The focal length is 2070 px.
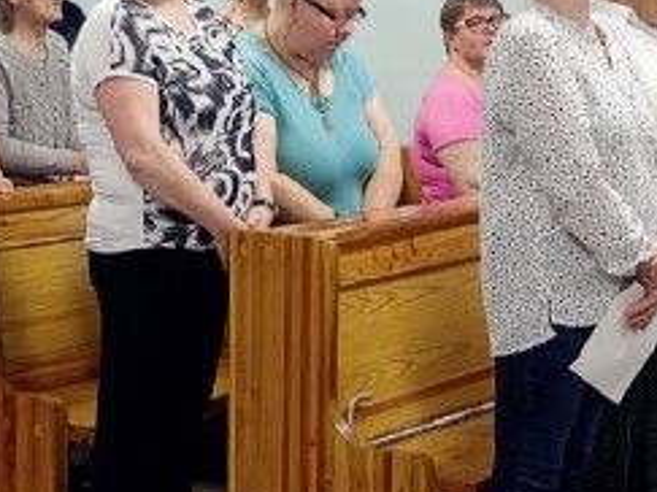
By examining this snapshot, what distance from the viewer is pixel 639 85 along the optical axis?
13.9 ft

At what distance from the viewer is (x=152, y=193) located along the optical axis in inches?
179

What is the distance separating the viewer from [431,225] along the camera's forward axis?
485cm

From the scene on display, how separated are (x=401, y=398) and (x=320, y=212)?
53cm

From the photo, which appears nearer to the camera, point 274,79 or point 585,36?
point 585,36

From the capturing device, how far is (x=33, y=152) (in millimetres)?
5716

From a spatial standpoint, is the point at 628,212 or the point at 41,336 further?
the point at 41,336

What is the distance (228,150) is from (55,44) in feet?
4.69

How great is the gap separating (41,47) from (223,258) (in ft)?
4.84

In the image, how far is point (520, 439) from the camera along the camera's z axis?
420 centimetres

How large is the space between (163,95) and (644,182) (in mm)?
1099

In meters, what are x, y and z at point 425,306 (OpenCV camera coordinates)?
(0.23, 0.14, 4.91)

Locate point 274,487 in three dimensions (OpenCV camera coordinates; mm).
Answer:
(-120, 538, 4602)

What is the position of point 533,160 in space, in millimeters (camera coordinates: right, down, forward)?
(402, -167, 4074)

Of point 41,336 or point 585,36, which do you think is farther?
point 41,336

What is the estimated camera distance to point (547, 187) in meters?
4.06

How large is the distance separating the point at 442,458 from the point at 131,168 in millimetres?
961

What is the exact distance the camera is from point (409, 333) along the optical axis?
483cm

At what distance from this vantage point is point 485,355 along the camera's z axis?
17.0 ft

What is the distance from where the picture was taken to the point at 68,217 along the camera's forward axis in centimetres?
531

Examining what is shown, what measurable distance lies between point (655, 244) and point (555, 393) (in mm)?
355
